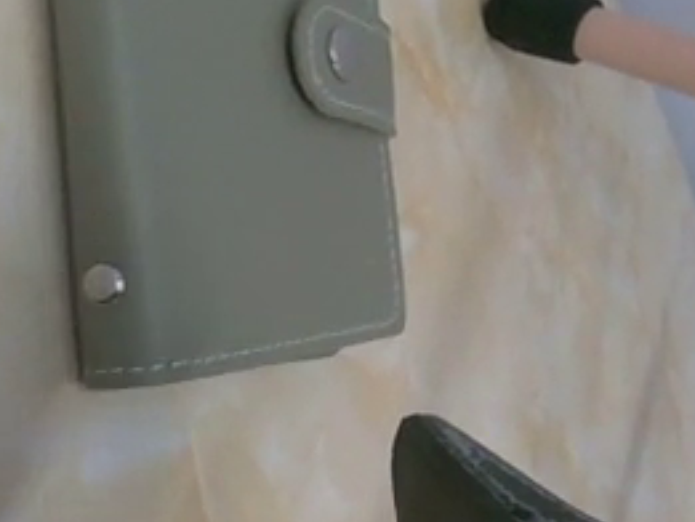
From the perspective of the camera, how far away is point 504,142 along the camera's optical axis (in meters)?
0.31

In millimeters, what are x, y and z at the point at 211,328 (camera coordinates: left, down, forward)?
(21, 11, 178)

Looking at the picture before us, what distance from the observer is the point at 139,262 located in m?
0.17

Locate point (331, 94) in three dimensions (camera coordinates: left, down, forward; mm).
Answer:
(3, -29, 204)

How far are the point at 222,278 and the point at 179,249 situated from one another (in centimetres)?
1.1

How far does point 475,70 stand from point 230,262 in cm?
13.8

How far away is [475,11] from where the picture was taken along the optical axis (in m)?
0.30

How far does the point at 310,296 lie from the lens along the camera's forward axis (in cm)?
20.0

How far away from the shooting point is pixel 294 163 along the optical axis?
0.20 m

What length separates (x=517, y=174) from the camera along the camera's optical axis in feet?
1.04

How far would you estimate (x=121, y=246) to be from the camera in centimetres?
16.9

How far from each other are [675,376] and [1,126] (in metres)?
0.30

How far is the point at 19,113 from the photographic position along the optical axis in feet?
0.56

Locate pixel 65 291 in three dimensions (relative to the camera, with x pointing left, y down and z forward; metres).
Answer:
(0.044, 0.005, 0.175)

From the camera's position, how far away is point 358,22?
213 millimetres
